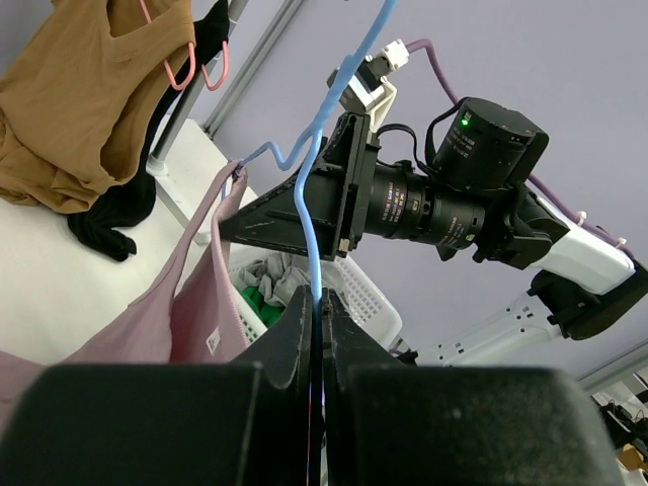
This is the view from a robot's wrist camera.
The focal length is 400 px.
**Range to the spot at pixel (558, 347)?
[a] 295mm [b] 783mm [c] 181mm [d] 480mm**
b

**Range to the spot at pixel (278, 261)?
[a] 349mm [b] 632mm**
b

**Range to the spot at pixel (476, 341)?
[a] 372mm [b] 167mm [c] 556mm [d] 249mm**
c

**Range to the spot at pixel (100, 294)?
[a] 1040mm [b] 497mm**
b

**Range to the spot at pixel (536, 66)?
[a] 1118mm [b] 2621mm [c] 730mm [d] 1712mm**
c

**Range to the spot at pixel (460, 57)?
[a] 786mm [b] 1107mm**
a

